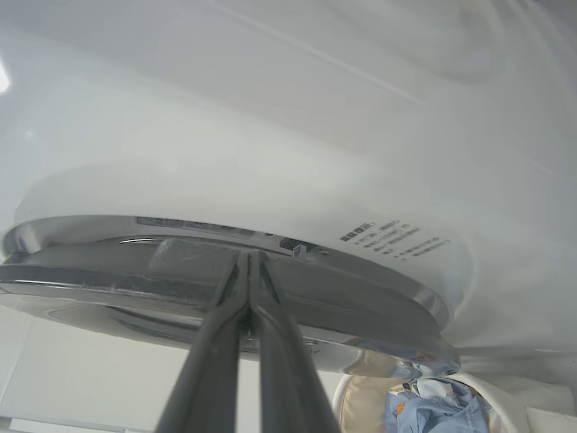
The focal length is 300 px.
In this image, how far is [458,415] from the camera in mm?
398

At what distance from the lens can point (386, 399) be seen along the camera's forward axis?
1.814 ft

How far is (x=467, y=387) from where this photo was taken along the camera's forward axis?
427 millimetres

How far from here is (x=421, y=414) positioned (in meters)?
0.42
